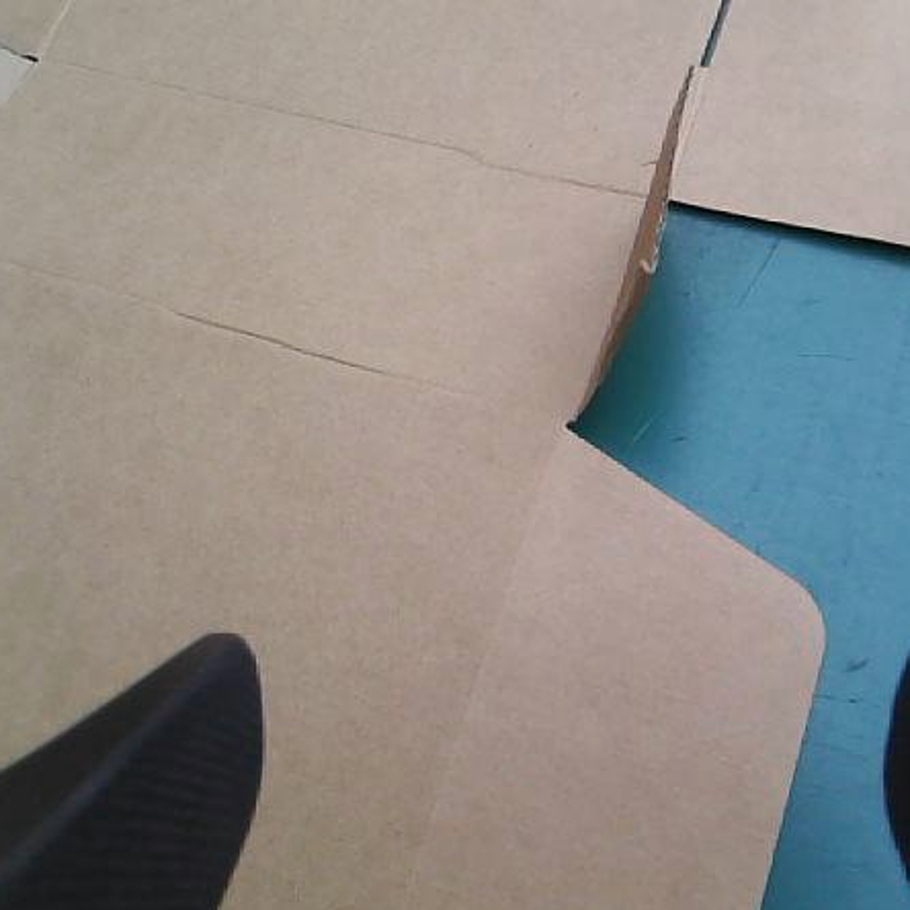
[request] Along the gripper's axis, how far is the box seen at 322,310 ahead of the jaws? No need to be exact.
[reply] 10 inches
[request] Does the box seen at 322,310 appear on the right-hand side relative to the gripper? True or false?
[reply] false
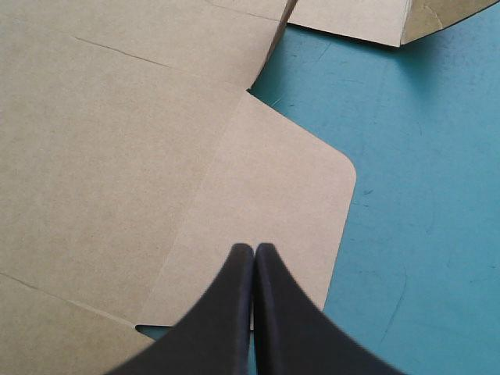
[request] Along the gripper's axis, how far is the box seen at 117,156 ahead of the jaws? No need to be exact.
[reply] 6 inches
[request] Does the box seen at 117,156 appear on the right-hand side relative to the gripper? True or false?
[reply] false
